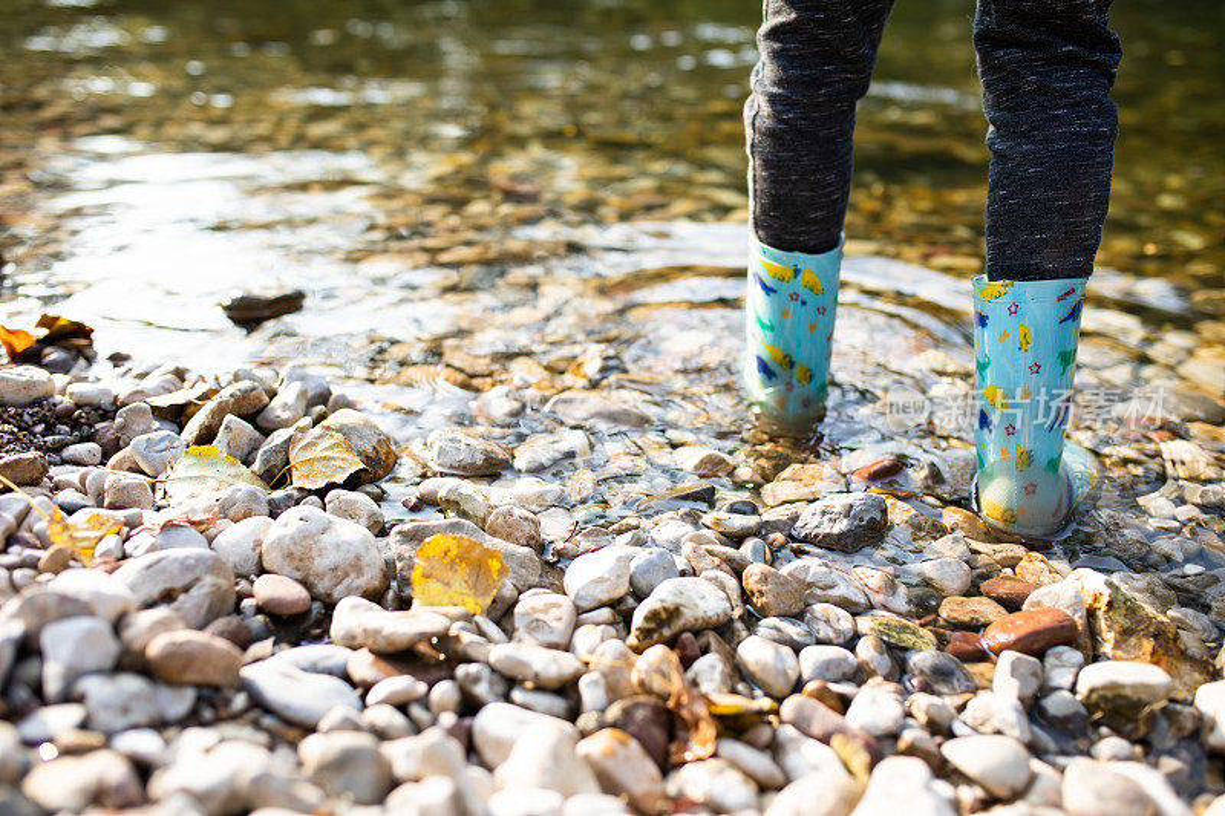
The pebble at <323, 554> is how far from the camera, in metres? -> Its depth is about 1.024 metres.
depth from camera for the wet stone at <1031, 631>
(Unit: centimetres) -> 102.2 centimetres from the camera.
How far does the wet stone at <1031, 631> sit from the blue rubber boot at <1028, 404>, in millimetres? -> Around 209 millimetres.
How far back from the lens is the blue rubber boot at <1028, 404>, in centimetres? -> I'd estimate 113.3 centimetres.
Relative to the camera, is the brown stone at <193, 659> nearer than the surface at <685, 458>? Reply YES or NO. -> YES
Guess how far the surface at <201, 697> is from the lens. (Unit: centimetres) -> Maybe 87.6 centimetres.
